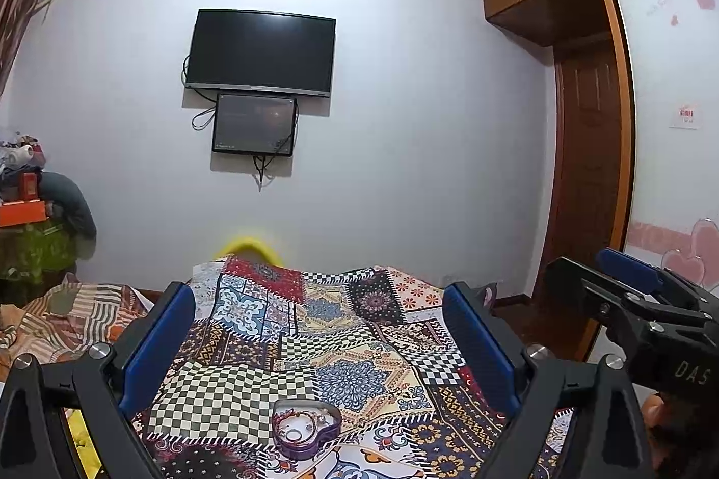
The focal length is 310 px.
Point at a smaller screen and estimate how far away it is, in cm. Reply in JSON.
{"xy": [255, 125], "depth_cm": 145.5}
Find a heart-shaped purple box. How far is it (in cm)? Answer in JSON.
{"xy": [307, 428], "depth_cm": 34.3}
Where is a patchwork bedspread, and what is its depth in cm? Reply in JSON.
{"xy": [359, 359], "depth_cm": 52.8}
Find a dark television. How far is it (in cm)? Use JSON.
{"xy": [261, 52], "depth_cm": 141.8}
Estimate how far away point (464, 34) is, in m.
1.666
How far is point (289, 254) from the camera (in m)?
1.642
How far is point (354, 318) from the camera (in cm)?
76.7
